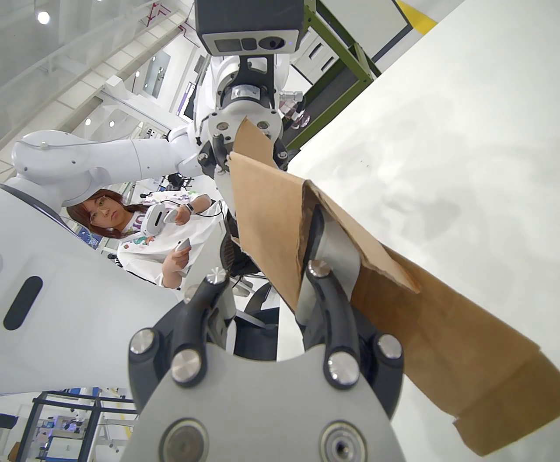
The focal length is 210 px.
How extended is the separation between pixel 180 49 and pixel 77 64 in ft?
7.819

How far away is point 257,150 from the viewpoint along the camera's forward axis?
0.591ft

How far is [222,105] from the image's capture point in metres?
0.221

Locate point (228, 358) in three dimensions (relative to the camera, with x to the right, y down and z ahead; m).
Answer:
(-0.014, 0.042, 0.061)

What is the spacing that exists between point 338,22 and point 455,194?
890 millimetres

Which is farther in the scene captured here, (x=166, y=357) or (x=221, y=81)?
(x=221, y=81)

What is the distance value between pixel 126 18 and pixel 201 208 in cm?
685.8

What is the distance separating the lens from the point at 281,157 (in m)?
0.192

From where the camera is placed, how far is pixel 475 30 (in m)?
0.279

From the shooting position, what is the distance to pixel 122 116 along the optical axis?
494.7 centimetres

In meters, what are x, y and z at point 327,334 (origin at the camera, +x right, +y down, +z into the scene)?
(0.017, 0.037, 0.065)

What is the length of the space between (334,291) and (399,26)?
5.487 feet

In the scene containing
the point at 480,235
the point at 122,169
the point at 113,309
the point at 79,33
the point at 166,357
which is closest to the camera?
the point at 166,357

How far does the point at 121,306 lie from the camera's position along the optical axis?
368 millimetres

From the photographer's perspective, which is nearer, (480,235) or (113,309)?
(480,235)

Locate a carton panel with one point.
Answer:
[262,219]

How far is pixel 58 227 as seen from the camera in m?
0.309

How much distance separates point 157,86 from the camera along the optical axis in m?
5.297
